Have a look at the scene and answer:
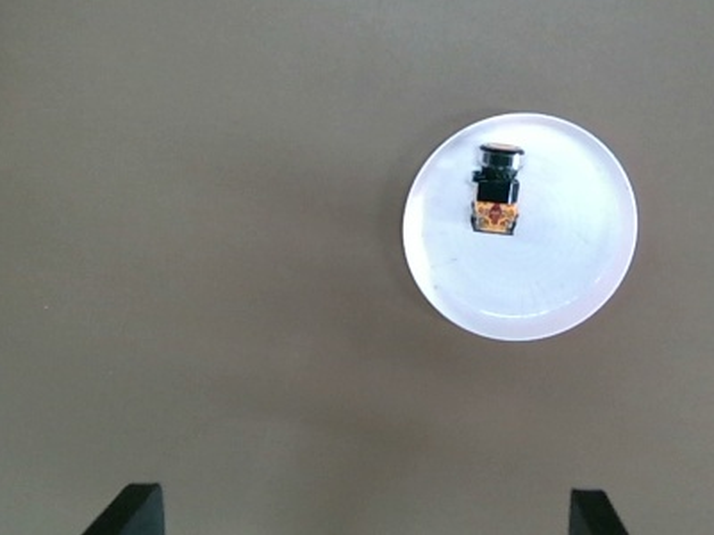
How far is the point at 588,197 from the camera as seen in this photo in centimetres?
53.5

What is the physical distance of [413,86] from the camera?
0.534 meters

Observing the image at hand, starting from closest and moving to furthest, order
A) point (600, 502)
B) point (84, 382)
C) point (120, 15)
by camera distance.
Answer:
point (600, 502)
point (120, 15)
point (84, 382)

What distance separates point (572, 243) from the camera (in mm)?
548

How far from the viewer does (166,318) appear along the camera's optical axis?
614 millimetres

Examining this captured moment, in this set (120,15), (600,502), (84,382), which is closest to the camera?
(600,502)

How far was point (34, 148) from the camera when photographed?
1.913ft

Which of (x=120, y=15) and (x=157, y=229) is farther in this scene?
(x=157, y=229)

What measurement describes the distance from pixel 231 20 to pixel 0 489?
1.602ft

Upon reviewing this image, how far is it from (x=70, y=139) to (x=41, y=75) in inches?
2.10

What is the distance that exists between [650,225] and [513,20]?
0.198 meters

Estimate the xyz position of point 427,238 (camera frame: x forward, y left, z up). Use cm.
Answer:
(55.8, -5.8, 2.4)

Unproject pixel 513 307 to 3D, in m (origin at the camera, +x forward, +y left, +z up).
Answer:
(0.569, -0.131, -0.033)

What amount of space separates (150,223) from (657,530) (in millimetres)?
532

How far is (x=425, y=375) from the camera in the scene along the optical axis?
60.3 cm

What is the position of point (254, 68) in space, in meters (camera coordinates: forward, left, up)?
(0.544, 0.079, 0.155)

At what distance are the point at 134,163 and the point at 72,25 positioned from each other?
4.47 inches

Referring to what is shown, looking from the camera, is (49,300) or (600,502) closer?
(600,502)

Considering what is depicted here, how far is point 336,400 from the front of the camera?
0.619m

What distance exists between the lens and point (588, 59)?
0.512 meters

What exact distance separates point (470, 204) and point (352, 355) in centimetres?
16.8

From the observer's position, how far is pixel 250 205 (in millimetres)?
576

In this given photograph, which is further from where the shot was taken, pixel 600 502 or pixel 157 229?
pixel 157 229
